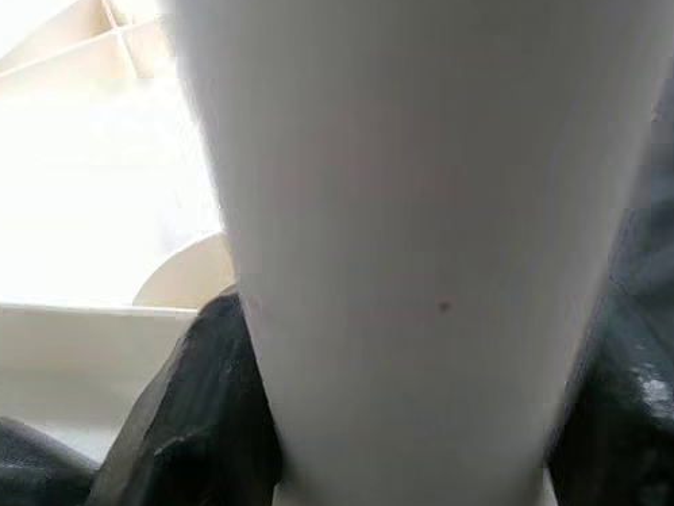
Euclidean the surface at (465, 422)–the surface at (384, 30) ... 1.5 inches
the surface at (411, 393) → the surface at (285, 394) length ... 0.6 inches
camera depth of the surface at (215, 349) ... 2.6 inches
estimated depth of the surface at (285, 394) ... 2.4 inches
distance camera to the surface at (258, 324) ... 2.3 inches
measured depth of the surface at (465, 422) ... 2.2 inches
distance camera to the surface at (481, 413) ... 2.2 inches
